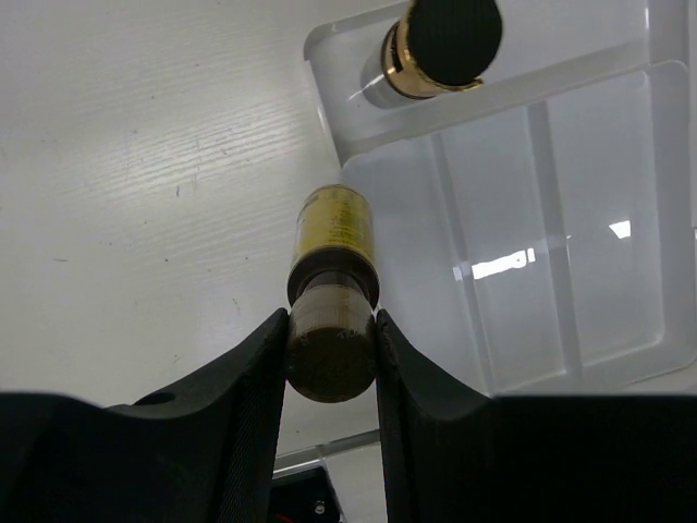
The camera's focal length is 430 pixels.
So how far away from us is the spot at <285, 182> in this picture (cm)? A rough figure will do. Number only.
35
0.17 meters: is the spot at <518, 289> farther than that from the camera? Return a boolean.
true
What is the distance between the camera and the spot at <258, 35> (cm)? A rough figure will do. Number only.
31
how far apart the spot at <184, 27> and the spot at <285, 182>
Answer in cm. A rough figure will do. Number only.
13
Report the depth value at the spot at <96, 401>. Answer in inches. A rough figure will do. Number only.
15
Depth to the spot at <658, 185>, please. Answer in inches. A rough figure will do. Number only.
14
